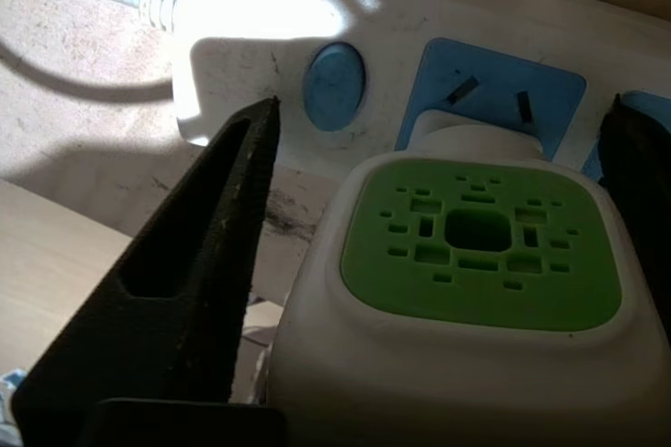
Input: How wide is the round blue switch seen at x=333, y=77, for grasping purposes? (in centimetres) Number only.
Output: 1.4
